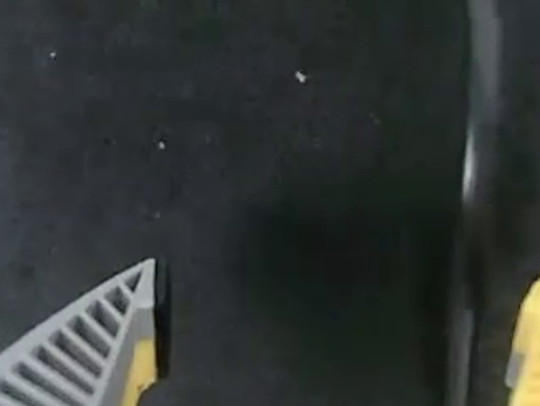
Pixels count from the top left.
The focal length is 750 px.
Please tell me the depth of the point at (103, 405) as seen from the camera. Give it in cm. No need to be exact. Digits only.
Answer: 9
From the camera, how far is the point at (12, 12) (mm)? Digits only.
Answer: 134
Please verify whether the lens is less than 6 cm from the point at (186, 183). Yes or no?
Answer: no
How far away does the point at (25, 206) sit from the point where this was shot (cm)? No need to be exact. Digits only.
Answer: 14
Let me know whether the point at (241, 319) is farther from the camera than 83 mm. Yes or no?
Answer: yes
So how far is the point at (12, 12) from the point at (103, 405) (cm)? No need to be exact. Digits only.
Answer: 8
